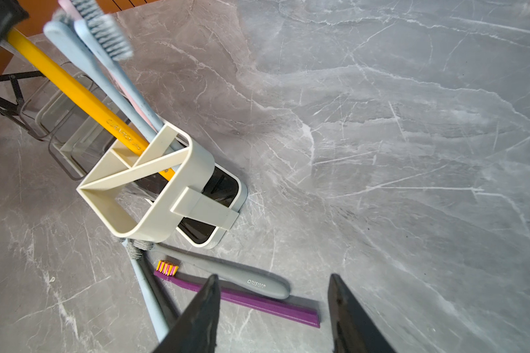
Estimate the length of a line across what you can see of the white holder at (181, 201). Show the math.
True size ≈ 12.9 cm
Edge pixels: (109, 149), (218, 241)
Size in pixels = √((218 − 109)² + (241 − 149)²) = 143 px
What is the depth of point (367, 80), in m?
0.28
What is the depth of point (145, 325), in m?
0.23
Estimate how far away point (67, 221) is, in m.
0.31
